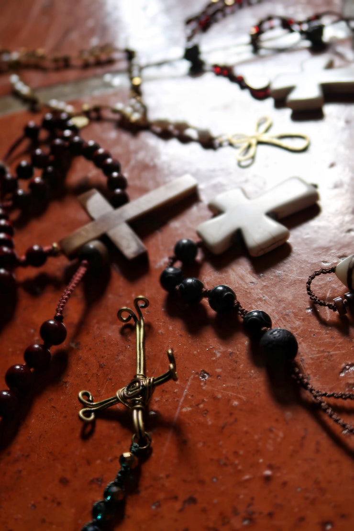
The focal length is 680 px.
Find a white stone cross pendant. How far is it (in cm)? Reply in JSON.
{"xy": [122, 216], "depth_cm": 23.5}
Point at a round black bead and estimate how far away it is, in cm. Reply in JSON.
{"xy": [279, 344], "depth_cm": 18.5}
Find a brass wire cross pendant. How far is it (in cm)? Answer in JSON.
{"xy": [136, 385], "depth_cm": 18.7}
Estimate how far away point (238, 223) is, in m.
0.218
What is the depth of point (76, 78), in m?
0.318
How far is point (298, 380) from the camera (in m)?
0.184
